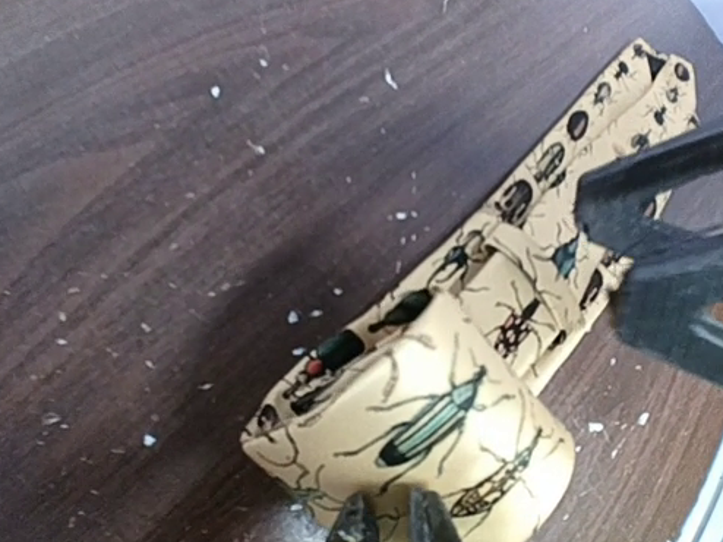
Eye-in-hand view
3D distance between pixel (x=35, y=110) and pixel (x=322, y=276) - 11 centimetres.
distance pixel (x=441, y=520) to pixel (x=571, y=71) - 23 centimetres.
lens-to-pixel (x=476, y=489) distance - 9 centimetres.
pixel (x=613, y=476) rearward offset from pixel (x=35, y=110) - 5 centimetres.
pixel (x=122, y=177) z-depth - 13 centimetres.
